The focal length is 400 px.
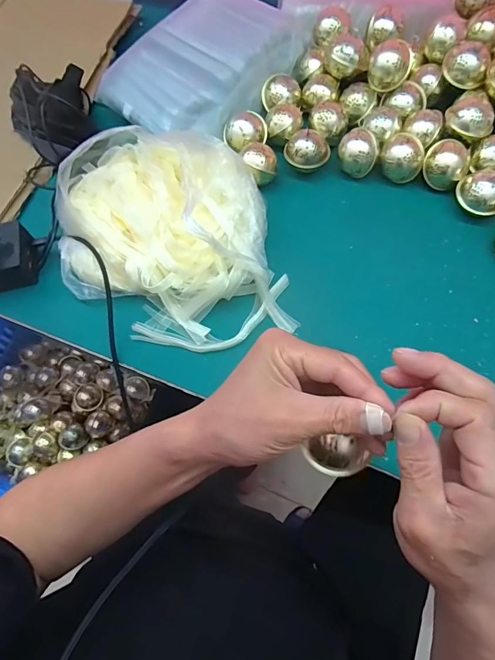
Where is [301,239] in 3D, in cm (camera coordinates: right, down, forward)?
(7.4, -12.4, 54.8)

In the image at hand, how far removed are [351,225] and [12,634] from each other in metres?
0.54

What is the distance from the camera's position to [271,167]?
1.828 ft

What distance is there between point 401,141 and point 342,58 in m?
0.17

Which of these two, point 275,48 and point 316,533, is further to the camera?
point 275,48

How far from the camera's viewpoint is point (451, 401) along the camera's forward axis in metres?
0.23

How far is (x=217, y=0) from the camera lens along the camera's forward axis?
0.70 metres

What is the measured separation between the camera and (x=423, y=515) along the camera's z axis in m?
0.23

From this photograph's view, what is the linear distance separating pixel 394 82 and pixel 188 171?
0.36m

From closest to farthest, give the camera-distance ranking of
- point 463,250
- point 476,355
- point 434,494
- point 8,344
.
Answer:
point 434,494 → point 476,355 → point 463,250 → point 8,344

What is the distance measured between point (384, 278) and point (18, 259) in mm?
469

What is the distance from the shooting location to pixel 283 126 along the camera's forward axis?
582 millimetres

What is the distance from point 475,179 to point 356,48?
0.27 m

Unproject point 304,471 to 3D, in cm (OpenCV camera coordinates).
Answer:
(16.3, 40.3, 115.3)

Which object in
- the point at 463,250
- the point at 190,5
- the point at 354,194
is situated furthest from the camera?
the point at 190,5

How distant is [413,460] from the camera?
0.24 metres

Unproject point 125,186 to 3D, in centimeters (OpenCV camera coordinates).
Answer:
(-15.1, -17.7, 49.7)

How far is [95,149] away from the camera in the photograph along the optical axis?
522 millimetres

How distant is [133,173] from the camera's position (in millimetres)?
514

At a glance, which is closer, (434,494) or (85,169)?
(434,494)

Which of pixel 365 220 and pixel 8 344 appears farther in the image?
pixel 8 344

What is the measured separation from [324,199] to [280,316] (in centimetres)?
20.1

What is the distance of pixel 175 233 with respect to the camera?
505mm
